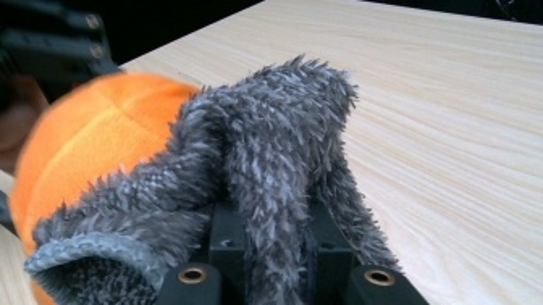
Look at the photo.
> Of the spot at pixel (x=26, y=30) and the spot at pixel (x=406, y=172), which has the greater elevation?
the spot at pixel (x=26, y=30)
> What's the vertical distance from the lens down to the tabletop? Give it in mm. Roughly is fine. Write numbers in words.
one hundred ninety-nine millimetres
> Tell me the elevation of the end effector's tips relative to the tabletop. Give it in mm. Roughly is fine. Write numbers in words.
one hundred seventeen millimetres
